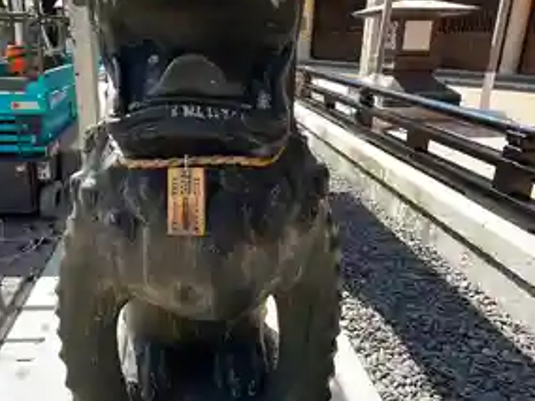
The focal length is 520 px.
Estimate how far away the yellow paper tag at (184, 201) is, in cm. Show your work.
Edge pixels: (186, 165), (186, 236)
Physical size ≈ 12.1 cm
Apparent size = 236 - 165 = 71 px
Distance from the camera = focal length * physical size / apparent size = 520 * 12.1 / 71 = 88.6 cm
